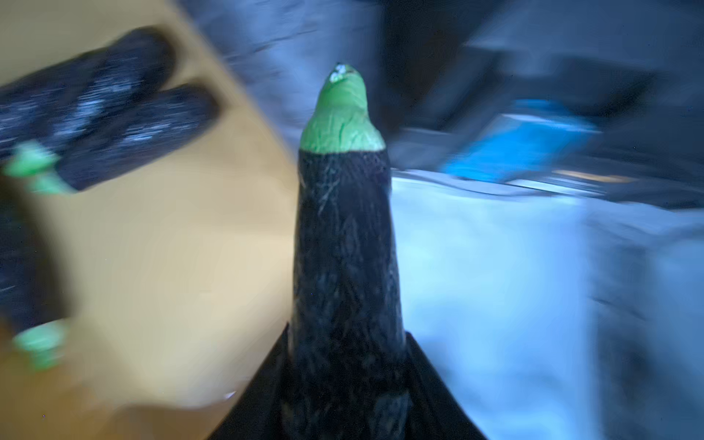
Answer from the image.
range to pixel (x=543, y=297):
261 millimeters
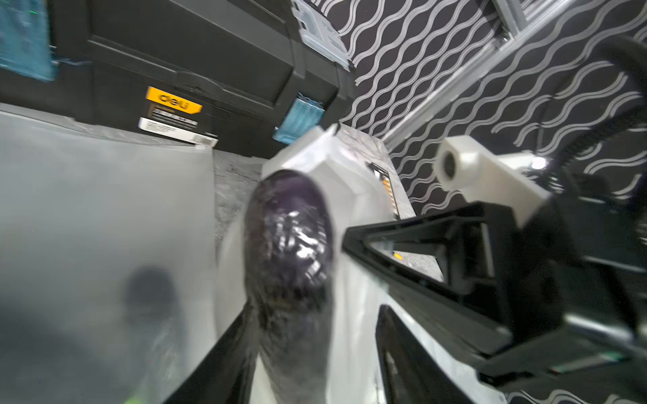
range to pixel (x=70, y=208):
210 millimeters
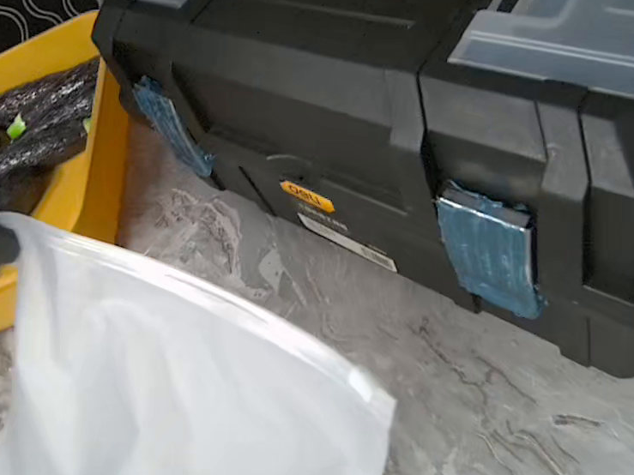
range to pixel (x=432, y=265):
347 millimeters
